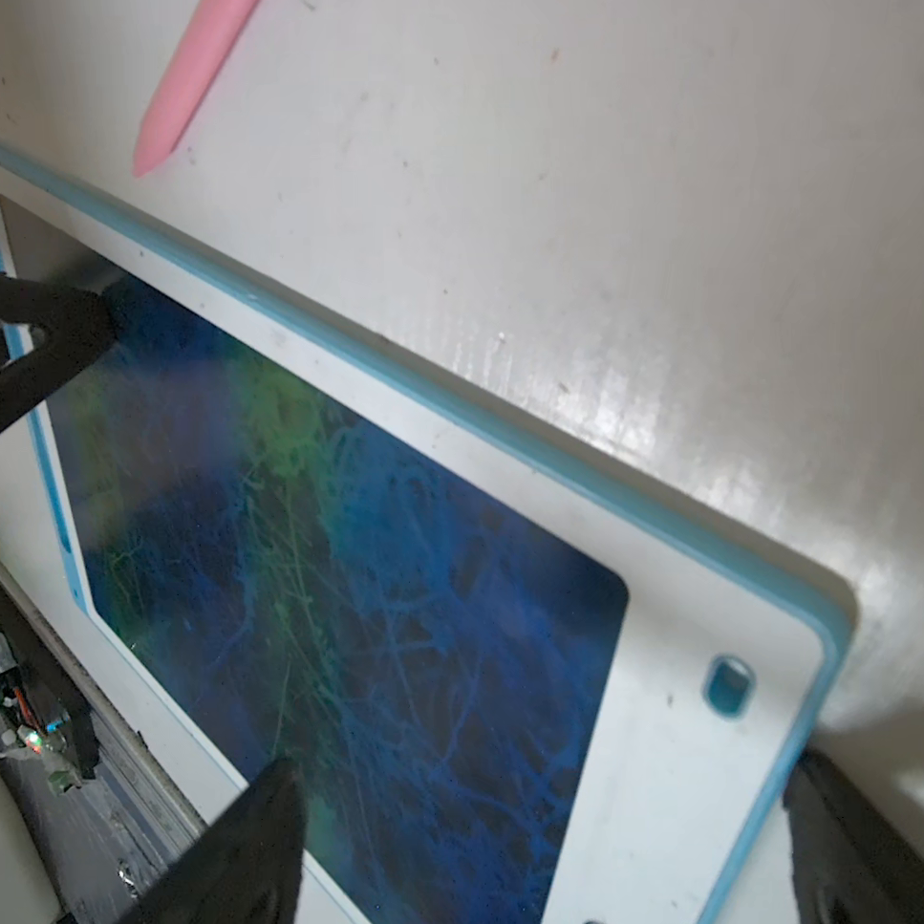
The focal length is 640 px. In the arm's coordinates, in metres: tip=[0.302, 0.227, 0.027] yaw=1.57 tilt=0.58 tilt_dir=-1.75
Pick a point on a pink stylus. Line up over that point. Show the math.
Pink stylus: at (224, 20)
Where the gripper would land: (606, 704)
Error right in the image ≈ -0.080 m
Error up in the image ≈ 0.104 m
Image right, in the arm's axes = (cos(yaw), sin(yaw)) = (cos(1.57), sin(1.57)) = (0.001, 1.000)
Image up, in the arm's axes = (-sin(yaw), cos(yaw)) = (-1.000, 0.001)
Move = error right · image right + error up · image up = -0.080 · (0.001, 1.000) + 0.104 · (-1.000, 0.001) = (-0.104, -0.080) m
Goal = tip + move = (0.302, 0.227) + (-0.104, -0.080) = (0.198, 0.147) m
Length of the move = √((-0.104)² + (-0.080)²) = 0.131 m
Already lined up (within 0.02 m)? 0.131 ≥ 0.02, so no
